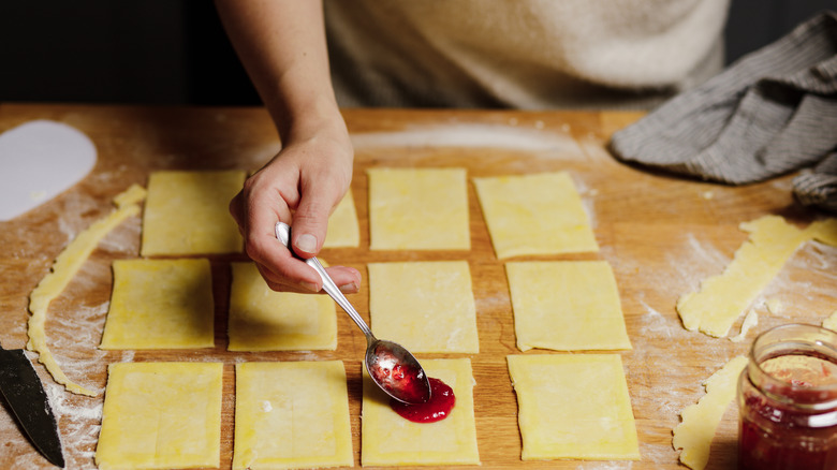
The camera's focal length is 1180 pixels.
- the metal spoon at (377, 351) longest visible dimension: 150 mm
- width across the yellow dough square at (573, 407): 78 mm
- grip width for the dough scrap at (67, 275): 17 mm
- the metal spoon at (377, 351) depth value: 771 mm
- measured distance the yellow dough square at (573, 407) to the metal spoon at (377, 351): 132 mm
